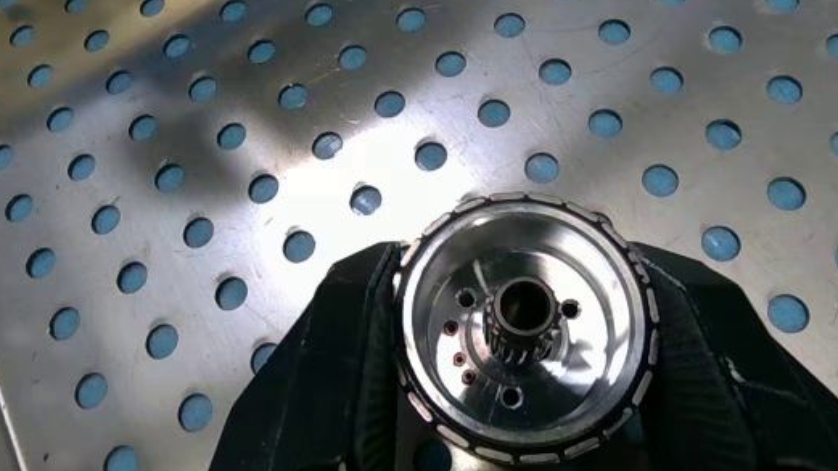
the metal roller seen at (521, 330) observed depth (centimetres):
8.9
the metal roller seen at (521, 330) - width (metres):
0.033
